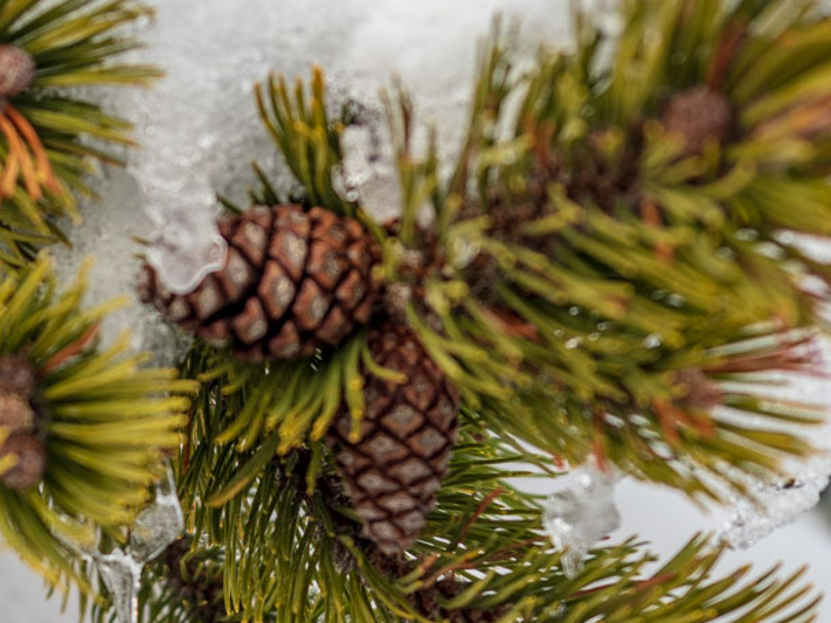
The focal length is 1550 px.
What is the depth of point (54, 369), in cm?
24.2
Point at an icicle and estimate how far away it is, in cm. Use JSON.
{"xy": [125, 603], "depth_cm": 29.7}
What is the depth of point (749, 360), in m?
0.241
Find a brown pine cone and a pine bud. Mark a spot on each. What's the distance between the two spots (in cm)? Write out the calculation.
Brown pine cone: pixel (278, 284), depth ≈ 24.7 cm
Pine bud: pixel (14, 419), depth ≈ 23.7 cm
Gap in the image plane ≈ 4.6 cm
Depth gap = 24.7 - 23.7 = 1.0 cm
Total distance = √(gap in the image plane² + depth gap²) = √(4.6² + 1.0²) = 4.7 cm
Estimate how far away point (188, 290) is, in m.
0.249
